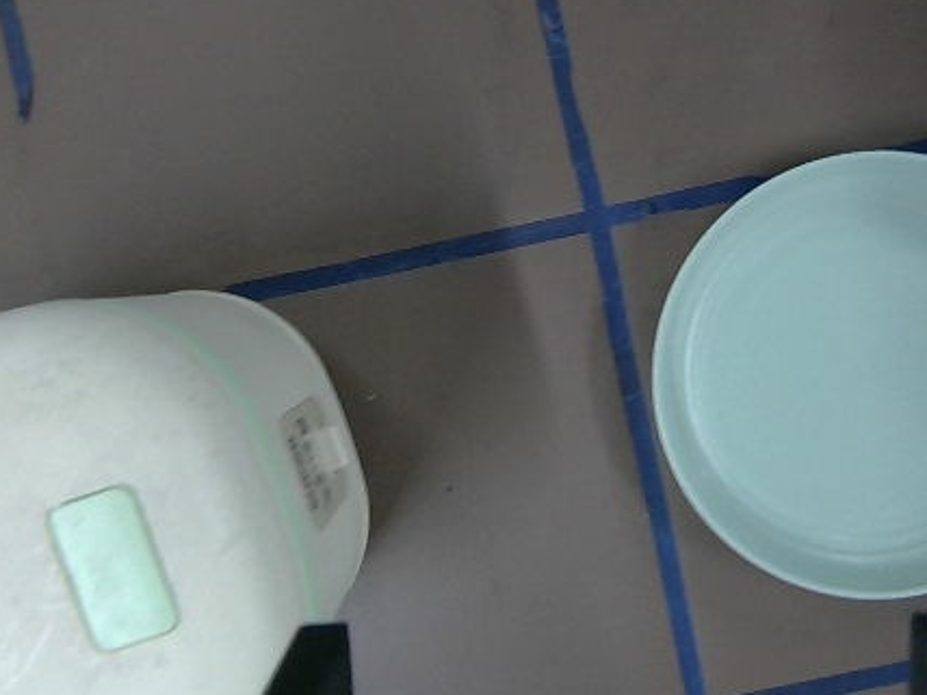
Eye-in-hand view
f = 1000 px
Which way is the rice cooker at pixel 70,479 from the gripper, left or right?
Left
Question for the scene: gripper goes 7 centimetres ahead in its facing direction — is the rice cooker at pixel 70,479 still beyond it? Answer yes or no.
Yes
